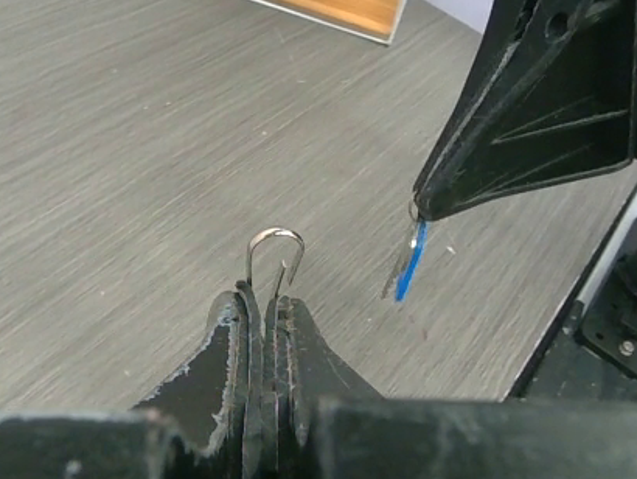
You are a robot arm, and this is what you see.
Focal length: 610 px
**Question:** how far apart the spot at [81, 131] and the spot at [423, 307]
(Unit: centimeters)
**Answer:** Around 31.0 centimeters, point to point.

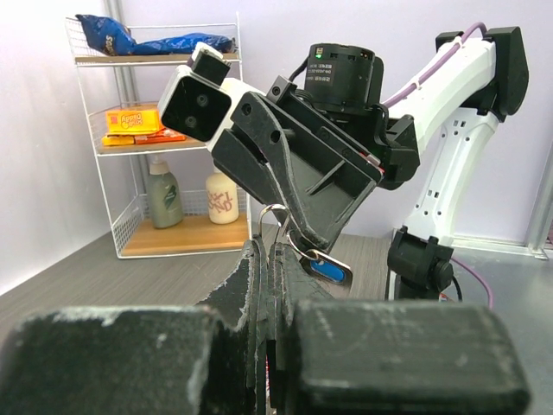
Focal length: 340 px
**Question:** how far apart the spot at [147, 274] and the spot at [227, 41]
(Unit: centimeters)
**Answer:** Around 49.2 centimeters, point to point.

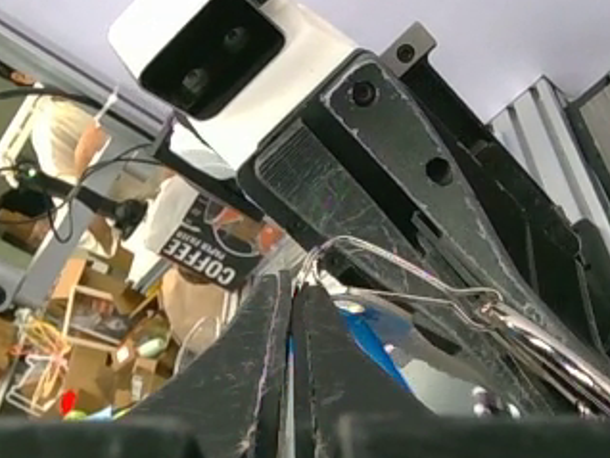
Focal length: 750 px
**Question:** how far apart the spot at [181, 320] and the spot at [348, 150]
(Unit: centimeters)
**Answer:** Around 235.8 centimeters, point to point.

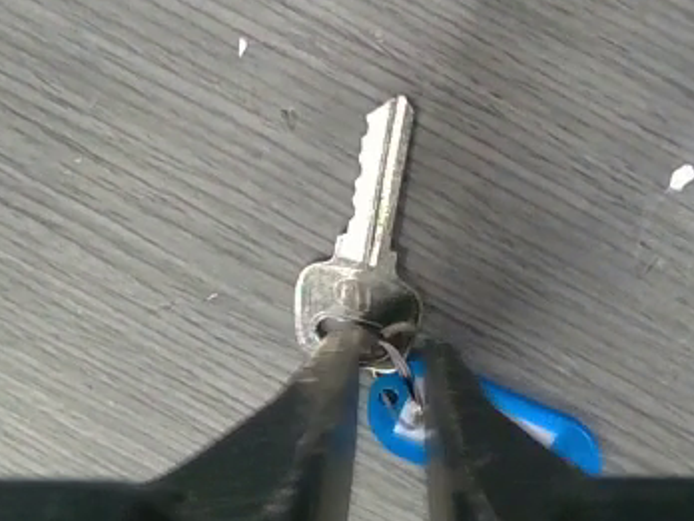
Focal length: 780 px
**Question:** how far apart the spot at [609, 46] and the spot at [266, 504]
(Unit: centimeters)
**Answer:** Around 9.4 centimeters, point to point.

